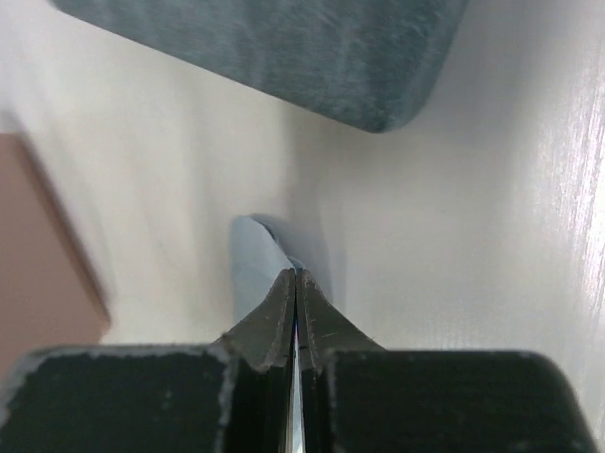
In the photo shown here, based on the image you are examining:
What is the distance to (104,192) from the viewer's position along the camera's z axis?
0.793ft

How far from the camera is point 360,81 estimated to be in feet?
0.354

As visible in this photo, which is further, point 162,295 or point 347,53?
point 162,295

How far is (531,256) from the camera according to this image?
0.131 meters

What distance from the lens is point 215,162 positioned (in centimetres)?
18.8

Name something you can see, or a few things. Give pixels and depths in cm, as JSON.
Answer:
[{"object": "cloth", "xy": [253, 259], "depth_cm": 19.6}, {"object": "grey-blue case", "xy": [274, 40], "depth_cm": 11.6}, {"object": "pink case", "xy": [24, 261], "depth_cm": 24.0}]

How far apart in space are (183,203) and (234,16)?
11.2cm

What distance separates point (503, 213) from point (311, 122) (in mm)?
78

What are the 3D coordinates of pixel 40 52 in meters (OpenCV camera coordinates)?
(-0.154, -0.102, 0.229)

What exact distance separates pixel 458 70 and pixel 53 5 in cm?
16.1

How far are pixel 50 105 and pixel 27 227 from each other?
7.8 centimetres

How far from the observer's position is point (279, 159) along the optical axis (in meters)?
0.170

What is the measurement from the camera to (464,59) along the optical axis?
123mm

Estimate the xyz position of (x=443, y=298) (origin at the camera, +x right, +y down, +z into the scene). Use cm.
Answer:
(5.5, 2.8, 15.2)

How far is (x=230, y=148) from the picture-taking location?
18.1 centimetres

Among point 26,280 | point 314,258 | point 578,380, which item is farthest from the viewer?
point 26,280

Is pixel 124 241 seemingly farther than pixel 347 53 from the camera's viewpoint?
Yes

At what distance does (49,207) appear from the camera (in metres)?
0.268
